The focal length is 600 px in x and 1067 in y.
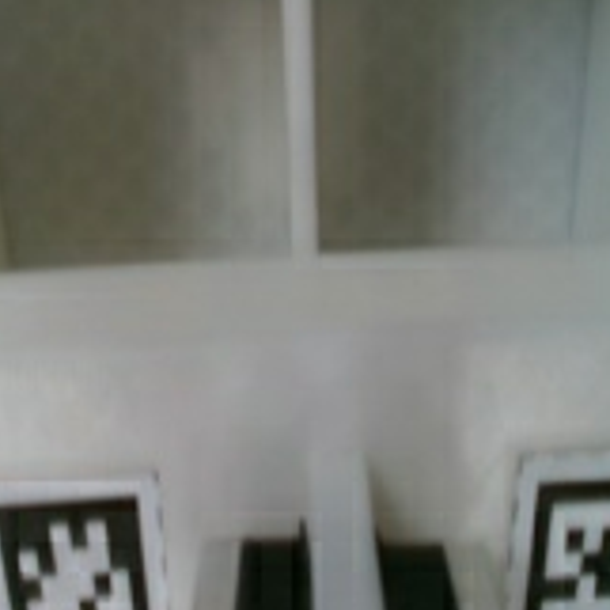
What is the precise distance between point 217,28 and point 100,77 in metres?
0.03

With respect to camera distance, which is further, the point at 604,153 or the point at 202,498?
the point at 604,153

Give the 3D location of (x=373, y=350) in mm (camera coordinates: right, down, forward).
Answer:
(7, 3, 65)

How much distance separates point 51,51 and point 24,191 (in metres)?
0.02

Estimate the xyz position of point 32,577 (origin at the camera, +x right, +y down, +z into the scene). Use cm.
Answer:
(-3.2, 1.8, 7.2)

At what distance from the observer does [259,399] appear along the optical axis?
6.6cm

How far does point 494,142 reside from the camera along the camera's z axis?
0.13 meters

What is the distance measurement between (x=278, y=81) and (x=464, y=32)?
0.125ft

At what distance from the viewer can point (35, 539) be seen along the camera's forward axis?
2.77 inches

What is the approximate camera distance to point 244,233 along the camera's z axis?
0.13 metres

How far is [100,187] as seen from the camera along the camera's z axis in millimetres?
127

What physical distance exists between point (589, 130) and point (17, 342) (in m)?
0.11

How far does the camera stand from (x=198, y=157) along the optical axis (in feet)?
0.41

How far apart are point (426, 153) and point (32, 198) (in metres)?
0.08

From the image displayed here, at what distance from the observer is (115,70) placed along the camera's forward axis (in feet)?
0.40

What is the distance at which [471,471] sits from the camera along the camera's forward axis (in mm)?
69

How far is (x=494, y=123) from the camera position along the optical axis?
0.415 ft

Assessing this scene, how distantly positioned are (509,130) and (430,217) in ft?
0.06

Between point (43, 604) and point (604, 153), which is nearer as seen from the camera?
point (43, 604)

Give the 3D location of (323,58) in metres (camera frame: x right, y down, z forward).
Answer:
(0.004, -0.028, 0.121)

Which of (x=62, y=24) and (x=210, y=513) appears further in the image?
(x=62, y=24)
